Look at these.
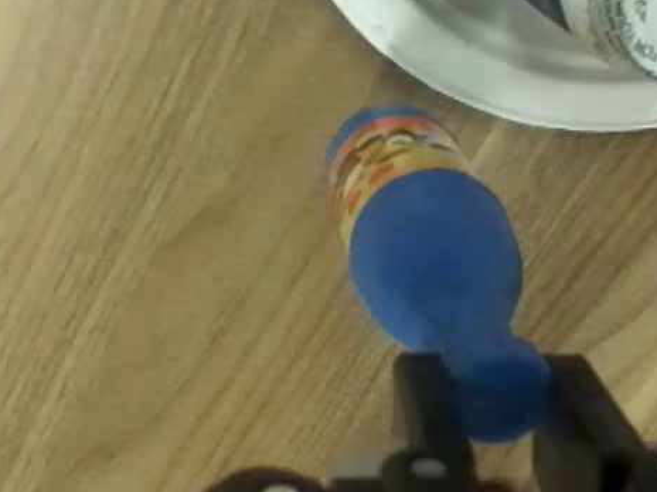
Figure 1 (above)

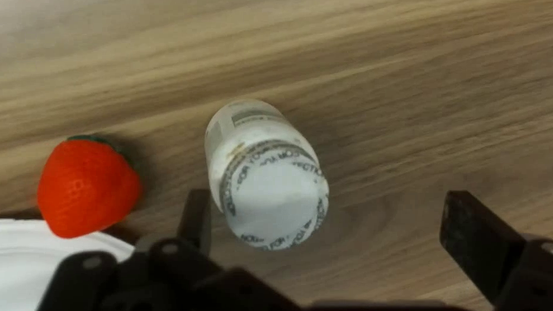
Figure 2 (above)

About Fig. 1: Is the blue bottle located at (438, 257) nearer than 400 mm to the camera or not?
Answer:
Yes.
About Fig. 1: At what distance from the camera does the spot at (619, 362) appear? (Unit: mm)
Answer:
About 372 mm.
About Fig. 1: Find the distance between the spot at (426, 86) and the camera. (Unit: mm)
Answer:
About 314 mm.
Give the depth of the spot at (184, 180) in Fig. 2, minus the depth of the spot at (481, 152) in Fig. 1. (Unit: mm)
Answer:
-89 mm.
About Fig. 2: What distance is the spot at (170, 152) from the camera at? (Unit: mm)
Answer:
About 231 mm.
